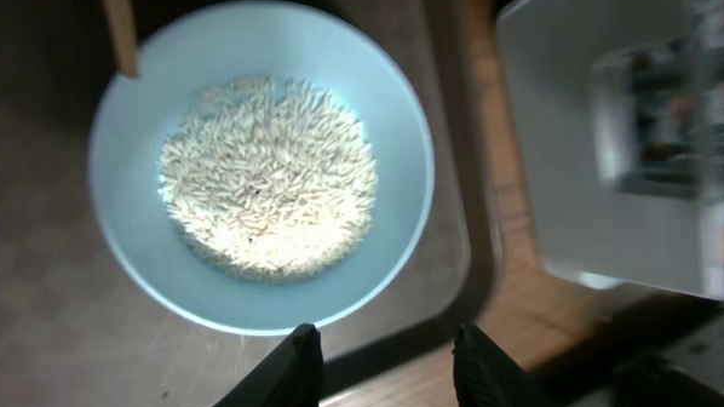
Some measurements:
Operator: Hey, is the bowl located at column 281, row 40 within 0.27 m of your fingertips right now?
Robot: yes
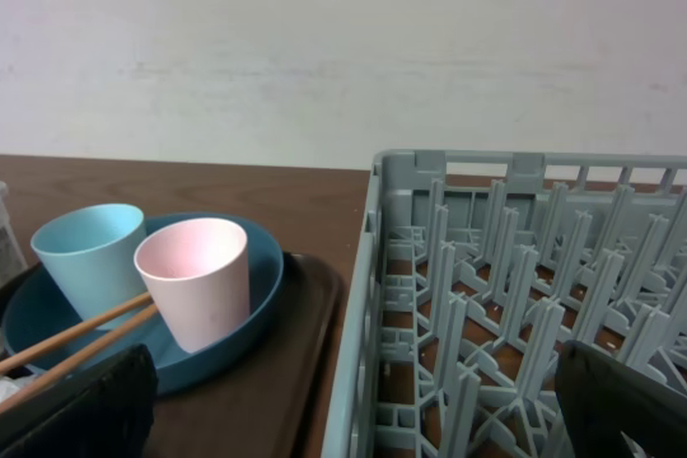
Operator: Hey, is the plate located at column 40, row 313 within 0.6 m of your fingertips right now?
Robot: yes
